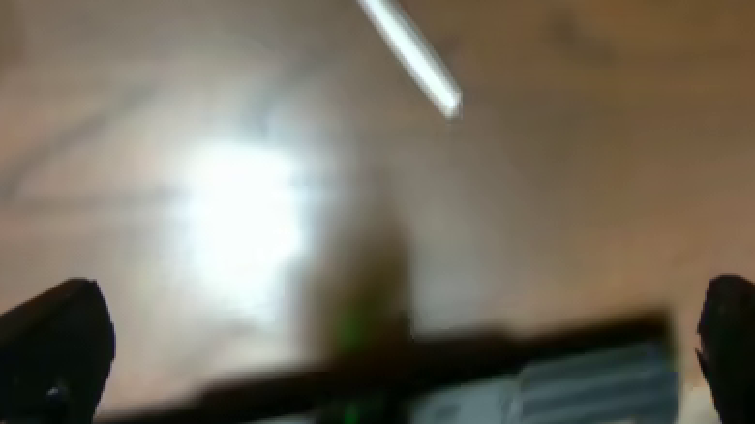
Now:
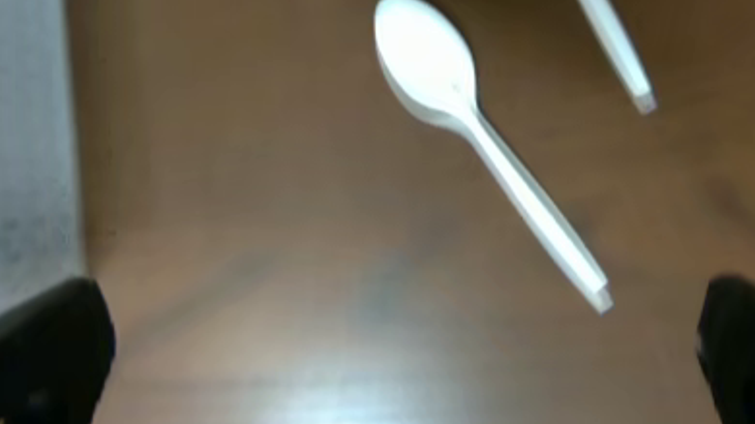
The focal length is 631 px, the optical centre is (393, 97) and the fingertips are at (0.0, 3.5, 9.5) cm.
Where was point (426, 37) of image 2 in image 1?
out of view
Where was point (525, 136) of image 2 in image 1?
out of view
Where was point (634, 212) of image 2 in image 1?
[488, 37]
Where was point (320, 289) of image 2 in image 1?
[204, 109]
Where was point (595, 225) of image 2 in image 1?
[454, 46]
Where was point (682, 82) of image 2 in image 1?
out of view
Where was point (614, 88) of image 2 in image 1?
out of view
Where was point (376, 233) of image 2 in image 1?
[253, 59]
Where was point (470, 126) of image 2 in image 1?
out of view
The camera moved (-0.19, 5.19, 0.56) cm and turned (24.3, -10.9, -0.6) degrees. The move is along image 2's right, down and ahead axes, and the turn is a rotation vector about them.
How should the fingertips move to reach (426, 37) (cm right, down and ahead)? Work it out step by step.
Same point in image 1: out of view, so can't triangulate
Depth ≈ 30.3 cm
Right of the camera = (x − centre x) × depth ÷ focal length = (426 − 393) × 30.3 ÷ 631 = 1.6 cm
Down from the camera = (y − centre y) × depth ÷ focal length = (37 − 97) × 30.3 ÷ 631 = -2.9 cm
Offset = (right, down, depth) − fingertips = (1.6, -2.9, 30.3) − (0.0, 3.5, 9.5) = (1.6, -6.4, 20.8) cm
Would closing now pinch that exact spot? no
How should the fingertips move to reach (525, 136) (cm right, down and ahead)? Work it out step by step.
Same point in image 1: out of view, so can't triangulate
Depth ≈ 30.0 cm
Right of the camera = (x − centre x) × depth ÷ focal length = (525 − 393) × 30.0 ÷ 631 = 6.3 cm
Down from the camera = (y − centre y) × depth ÷ focal length = (136 − 97) × 30.0 ÷ 631 = 1.9 cm
Offset = (right, down, depth) − fingertips = (6.3, 1.9, 30.0) − (0.0, 3.5, 9.5) = (6.3, -1.6, 20.5) cm
Would closing now pinch that exact spot? no
